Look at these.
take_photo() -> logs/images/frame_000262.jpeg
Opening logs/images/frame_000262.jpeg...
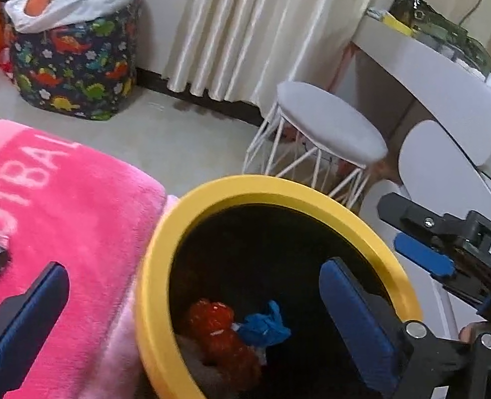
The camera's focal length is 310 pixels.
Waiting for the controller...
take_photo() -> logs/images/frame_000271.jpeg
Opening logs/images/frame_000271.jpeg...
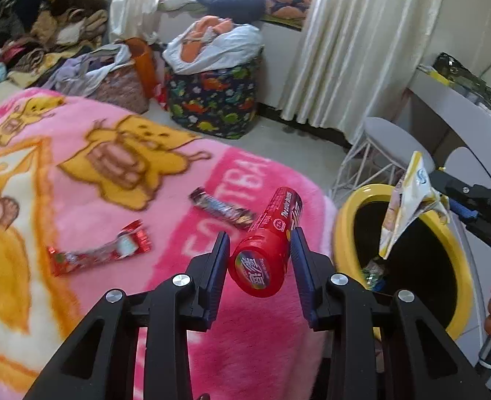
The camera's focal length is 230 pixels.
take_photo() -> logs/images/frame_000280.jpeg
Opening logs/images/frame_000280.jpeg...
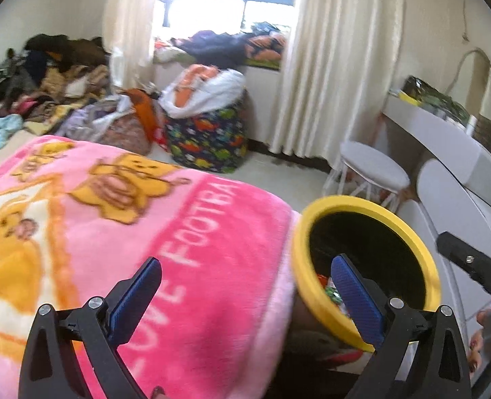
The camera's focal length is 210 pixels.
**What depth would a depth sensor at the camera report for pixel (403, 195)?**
73.7 centimetres

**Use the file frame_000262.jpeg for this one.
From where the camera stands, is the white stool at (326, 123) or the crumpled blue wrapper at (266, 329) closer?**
the crumpled blue wrapper

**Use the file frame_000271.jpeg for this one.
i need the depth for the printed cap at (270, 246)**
10.6 centimetres

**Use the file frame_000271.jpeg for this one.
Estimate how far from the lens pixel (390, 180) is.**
68.2 centimetres

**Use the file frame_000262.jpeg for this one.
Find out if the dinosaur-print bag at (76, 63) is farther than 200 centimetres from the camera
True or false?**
false

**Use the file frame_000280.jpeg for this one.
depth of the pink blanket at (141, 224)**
26.6 centimetres

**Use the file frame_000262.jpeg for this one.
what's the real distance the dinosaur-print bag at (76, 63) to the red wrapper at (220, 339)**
96.6 centimetres

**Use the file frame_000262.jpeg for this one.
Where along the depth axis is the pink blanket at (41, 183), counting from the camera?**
22.1 centimetres

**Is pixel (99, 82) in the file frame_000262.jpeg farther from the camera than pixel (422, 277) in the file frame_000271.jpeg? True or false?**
true

